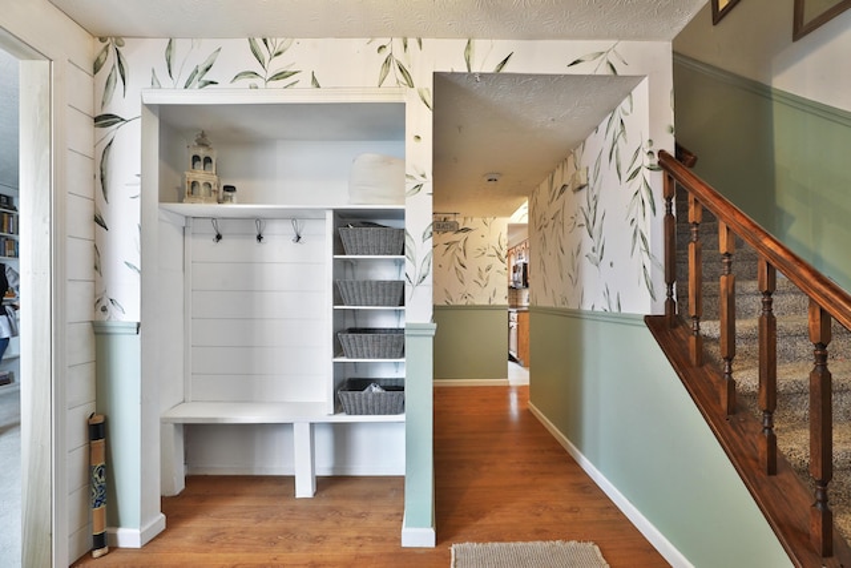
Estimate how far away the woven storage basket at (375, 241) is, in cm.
190.2
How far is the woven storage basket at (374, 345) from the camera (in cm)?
188.1
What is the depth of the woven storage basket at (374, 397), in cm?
188.2
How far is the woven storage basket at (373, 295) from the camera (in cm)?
190.3
